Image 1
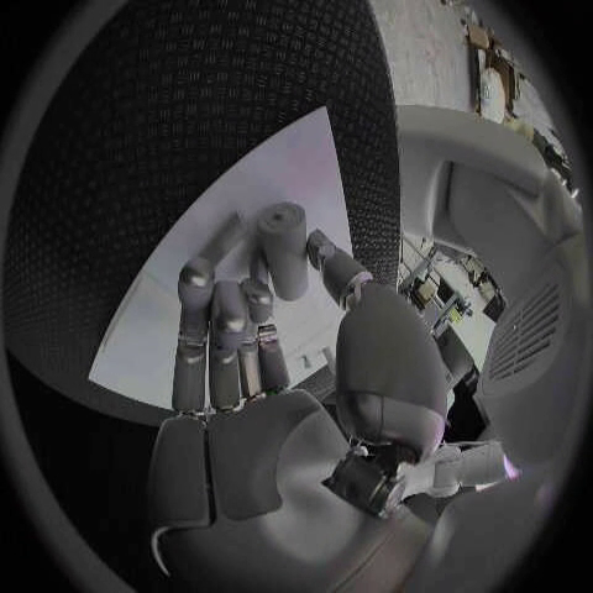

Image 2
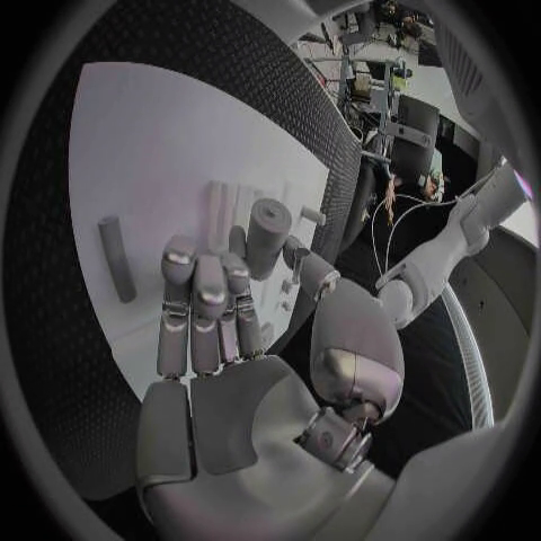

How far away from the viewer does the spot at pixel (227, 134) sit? About 11.7 cm
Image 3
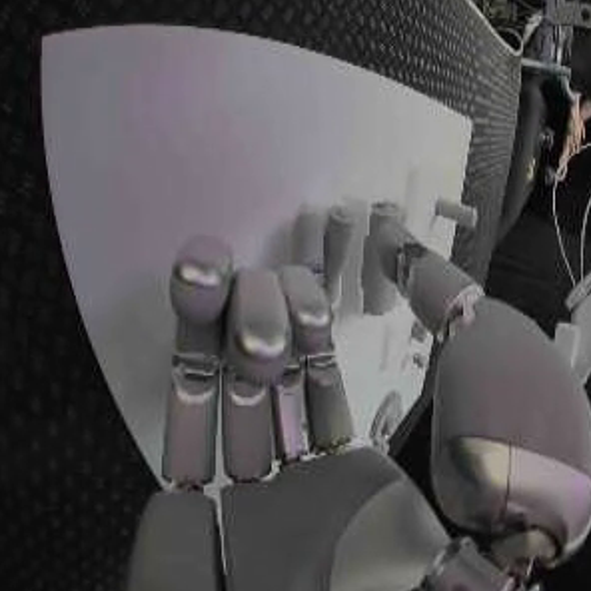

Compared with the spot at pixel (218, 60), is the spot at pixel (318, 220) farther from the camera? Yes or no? Yes
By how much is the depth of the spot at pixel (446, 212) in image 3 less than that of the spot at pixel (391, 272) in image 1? 4.3 cm
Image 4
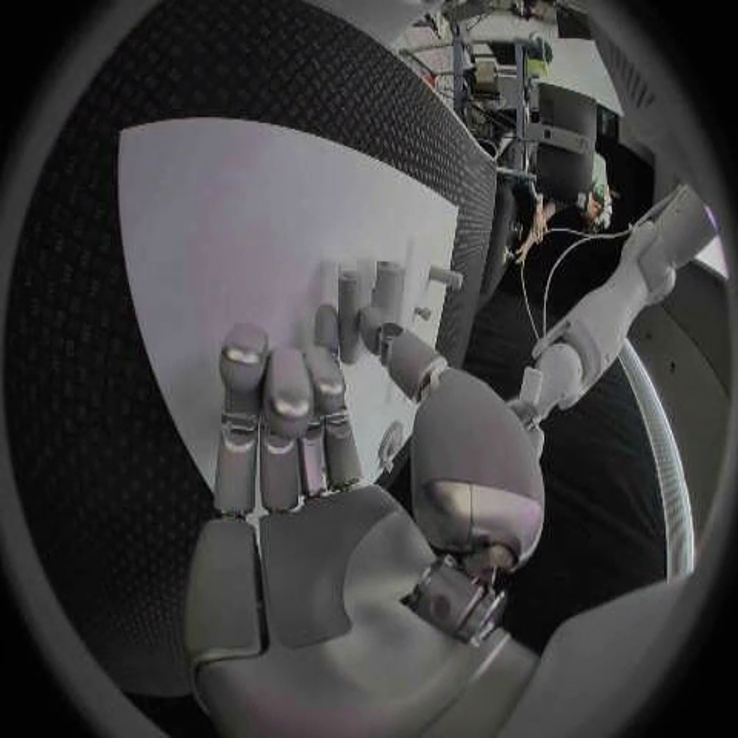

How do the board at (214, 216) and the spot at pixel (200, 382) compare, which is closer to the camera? The board at (214, 216)
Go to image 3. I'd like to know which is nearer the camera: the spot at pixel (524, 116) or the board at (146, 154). The board at (146, 154)
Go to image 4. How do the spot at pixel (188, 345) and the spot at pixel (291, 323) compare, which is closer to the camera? The spot at pixel (188, 345)
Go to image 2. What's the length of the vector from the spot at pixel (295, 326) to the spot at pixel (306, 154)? About 46.8 cm
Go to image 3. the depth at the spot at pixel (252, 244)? About 13.6 cm
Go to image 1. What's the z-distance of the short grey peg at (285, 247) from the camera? About 12.0 cm
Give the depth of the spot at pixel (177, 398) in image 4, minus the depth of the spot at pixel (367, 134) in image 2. -103.2 cm
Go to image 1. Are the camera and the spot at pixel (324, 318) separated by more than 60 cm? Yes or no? No
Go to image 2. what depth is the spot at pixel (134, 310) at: About 10.4 cm
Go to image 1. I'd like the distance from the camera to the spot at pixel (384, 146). About 12.6 cm
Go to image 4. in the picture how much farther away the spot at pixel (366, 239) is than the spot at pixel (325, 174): About 4.9 cm
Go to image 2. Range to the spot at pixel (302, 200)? About 25.9 cm
